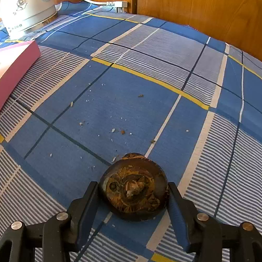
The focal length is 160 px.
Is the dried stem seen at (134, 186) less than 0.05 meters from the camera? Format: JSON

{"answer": false}

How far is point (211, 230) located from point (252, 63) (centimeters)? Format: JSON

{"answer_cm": 32.8}

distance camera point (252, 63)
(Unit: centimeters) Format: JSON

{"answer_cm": 23.4}

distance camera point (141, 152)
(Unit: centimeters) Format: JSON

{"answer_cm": 13.9}

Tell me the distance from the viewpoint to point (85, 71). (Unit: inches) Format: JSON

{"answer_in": 7.6}

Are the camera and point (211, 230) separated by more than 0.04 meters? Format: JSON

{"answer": true}

